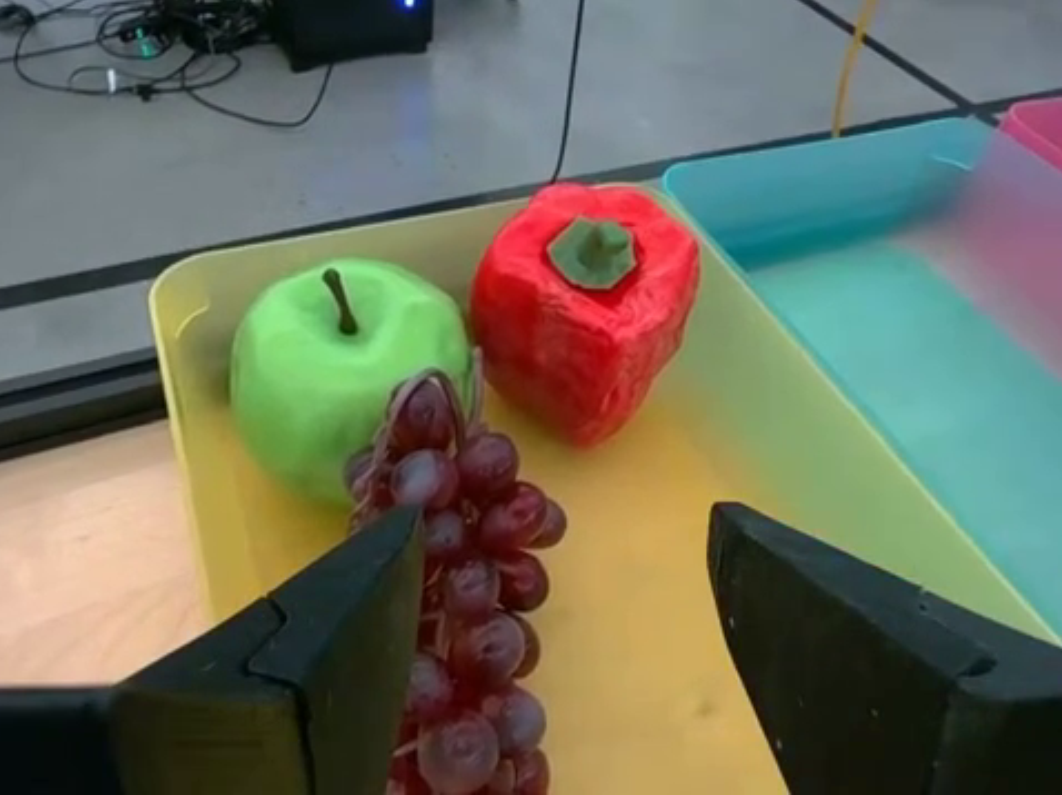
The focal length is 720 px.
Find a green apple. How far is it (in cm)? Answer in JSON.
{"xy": [327, 376], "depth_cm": 19.4}
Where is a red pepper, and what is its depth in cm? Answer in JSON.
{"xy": [585, 307], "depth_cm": 22.1}
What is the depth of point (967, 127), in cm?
33.6
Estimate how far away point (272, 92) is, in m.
1.981
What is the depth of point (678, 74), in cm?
224.3
